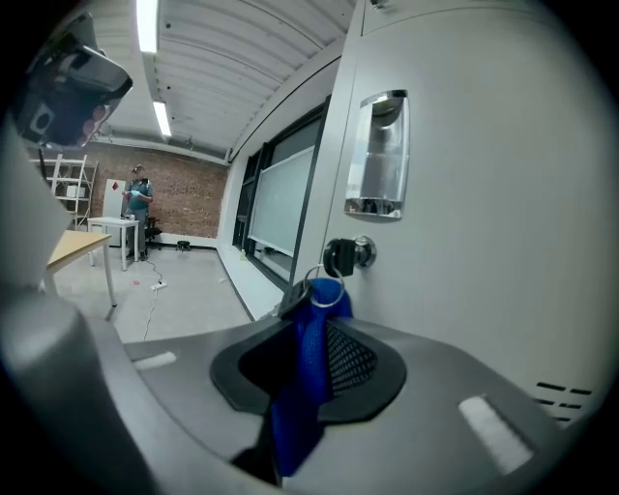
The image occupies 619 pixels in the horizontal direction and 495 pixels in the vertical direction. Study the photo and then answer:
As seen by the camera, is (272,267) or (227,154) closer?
(272,267)

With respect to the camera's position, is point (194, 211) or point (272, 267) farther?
point (194, 211)

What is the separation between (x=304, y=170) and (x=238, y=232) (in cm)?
227.5

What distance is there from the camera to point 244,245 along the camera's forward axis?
100.26 inches

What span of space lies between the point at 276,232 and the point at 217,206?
2891mm

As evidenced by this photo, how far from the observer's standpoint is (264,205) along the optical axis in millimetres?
2241

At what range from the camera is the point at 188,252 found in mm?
2955

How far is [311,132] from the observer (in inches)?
65.07

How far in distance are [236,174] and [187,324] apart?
3.147 metres

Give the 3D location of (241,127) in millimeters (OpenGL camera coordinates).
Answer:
(-1449, 2379, -2314)

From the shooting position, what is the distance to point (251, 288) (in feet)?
5.953

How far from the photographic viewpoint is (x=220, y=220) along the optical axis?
3565 mm

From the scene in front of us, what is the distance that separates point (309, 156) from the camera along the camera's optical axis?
59.59 inches

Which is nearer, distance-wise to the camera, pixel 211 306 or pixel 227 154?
pixel 211 306

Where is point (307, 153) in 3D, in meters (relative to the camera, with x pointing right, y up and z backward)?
(-0.067, 1.080, -1.566)

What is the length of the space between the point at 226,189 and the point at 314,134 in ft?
9.208

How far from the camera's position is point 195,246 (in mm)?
3345

